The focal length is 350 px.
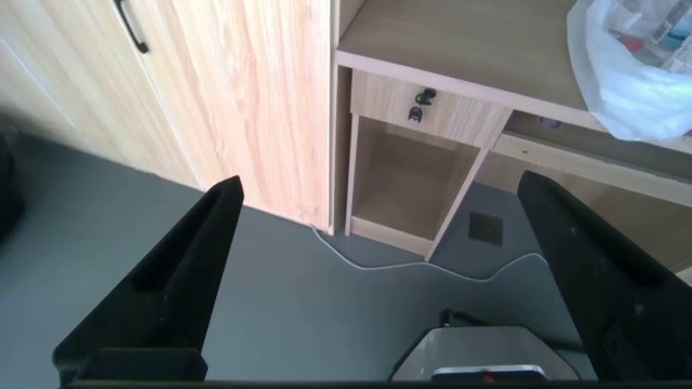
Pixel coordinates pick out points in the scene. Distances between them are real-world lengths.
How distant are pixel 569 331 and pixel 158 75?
52.19 inches

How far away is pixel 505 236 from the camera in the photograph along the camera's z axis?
123.3 cm

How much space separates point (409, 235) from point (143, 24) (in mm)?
851

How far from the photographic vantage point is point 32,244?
1.154 m

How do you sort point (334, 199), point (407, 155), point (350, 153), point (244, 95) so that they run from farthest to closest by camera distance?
point (407, 155), point (334, 199), point (350, 153), point (244, 95)

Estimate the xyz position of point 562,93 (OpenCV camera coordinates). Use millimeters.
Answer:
(361, -181, 583)

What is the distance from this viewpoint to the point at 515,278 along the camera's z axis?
3.777 feet

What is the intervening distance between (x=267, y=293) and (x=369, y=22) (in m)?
0.807

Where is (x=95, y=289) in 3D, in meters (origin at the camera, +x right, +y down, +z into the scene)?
(-0.766, 0.266, 1.082)

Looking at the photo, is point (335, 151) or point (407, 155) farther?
point (407, 155)

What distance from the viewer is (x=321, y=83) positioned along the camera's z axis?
2.244 feet

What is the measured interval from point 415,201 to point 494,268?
34.4cm

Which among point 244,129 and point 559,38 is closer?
point 559,38

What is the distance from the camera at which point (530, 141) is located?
0.660m

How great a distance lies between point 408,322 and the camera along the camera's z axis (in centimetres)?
106.1

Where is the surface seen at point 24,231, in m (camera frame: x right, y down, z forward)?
(-1.072, 0.097, 1.178)

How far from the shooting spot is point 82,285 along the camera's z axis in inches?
42.78

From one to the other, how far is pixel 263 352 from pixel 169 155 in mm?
657

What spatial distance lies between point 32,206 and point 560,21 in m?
1.657

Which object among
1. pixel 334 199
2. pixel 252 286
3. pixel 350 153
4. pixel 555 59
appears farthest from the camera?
pixel 252 286

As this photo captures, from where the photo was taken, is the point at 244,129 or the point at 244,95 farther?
the point at 244,129

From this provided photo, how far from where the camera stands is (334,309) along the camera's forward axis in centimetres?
107.5

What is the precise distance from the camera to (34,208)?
4.026ft
